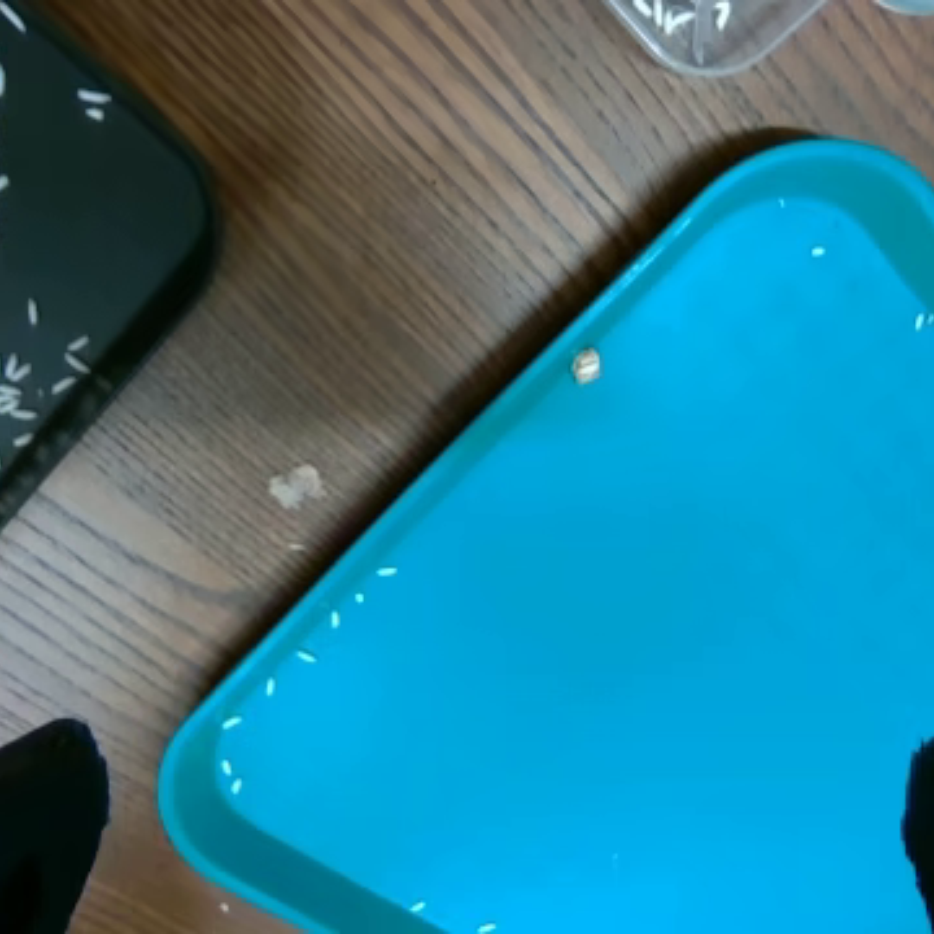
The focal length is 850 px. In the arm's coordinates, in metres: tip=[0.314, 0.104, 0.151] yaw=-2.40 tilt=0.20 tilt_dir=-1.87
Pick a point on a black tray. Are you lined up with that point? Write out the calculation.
Black tray: at (105, 245)
Spot straight below the gripper: (412, 395)
Offset right in the picture ≈ -0.077 m
Offset up in the picture ≈ 0.043 m
Picture right, in the arm's axes = (cos(yaw), sin(yaw)) = (cos(-2.40), sin(-2.40)) = (-0.737, -0.675)
Picture up, in the arm's axes = (-sin(yaw), cos(yaw)) = (0.675, -0.737)
Move = offset right · picture right + offset up · picture up = -0.077 · (-0.737, -0.675) + 0.043 · (0.675, -0.737) = (0.086, 0.020) m
New position = tip + move = (0.314, 0.104) + (0.086, 0.020) = (0.400, 0.124) m
Length of the move = √(0.086² + 0.020²) = 0.088 m
Lined up (within 0.02 m)? 0.088 ≥ 0.02, so no
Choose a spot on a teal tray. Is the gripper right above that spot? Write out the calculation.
Teal tray: at (769, 556)
Spot straight below the gripper: (412, 395)
Offset right in the picture ≈ 0.116 m
Offset up in the picture ≈ -0.057 m
Picture right, in the arm's axes = (cos(yaw), sin(yaw)) = (cos(-2.40), sin(-2.40)) = (-0.737, -0.675)
Picture up, in the arm's axes = (-sin(yaw), cos(yaw)) = (0.675, -0.737)
Move = offset right · picture right + offset up · picture up = 0.116 · (-0.737, -0.675) + (-0.057) · (0.675, -0.737) = (-0.124, -0.036) m
New position = tip + move = (0.314, 0.104) + (-0.124, -0.036) = (0.190, 0.068) m
Length of the move = √((-0.124)² + (-0.036)²) = 0.129 m
Lined up (within 0.02 m)? 0.129 ≥ 0.02, so no
